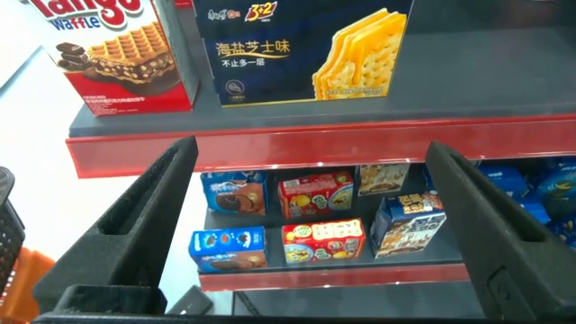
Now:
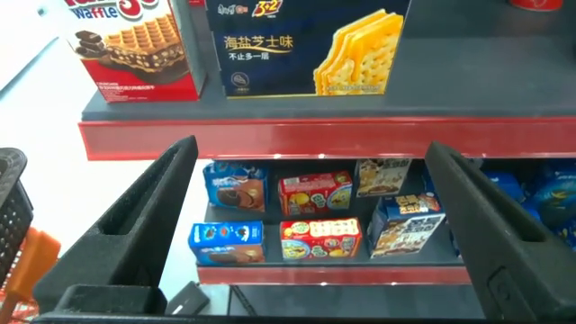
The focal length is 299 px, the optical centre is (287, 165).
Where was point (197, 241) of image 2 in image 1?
[198, 249]
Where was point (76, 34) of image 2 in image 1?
[57, 47]
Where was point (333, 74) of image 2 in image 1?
[333, 77]
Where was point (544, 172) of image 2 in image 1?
[548, 163]
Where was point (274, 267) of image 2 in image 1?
[277, 272]
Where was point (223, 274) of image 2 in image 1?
[226, 280]
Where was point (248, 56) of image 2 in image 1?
[243, 62]
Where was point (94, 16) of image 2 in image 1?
[74, 27]
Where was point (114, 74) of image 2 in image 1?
[101, 86]
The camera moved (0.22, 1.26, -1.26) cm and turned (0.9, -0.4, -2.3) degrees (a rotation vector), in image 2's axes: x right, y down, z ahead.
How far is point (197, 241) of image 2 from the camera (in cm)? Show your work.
Match in image 1: (198, 249)
Lens distortion: small
With the camera's turn undone = (198, 249) rotated by (-0.9, 0.4, 2.3) degrees = (196, 250)
Shift in y = 250 - 241 = 9 px, too small to triangulate
Depth ≈ 50.3 cm
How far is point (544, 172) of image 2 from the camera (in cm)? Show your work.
Match in image 1: (548, 163)
Lens distortion: small
With the camera's turn undone = (548, 163) rotated by (-0.9, 0.4, 2.3) degrees = (552, 178)
Shift in x = 552 - 544 = 8 px, too small to triangulate
Depth ≈ 55.6 cm
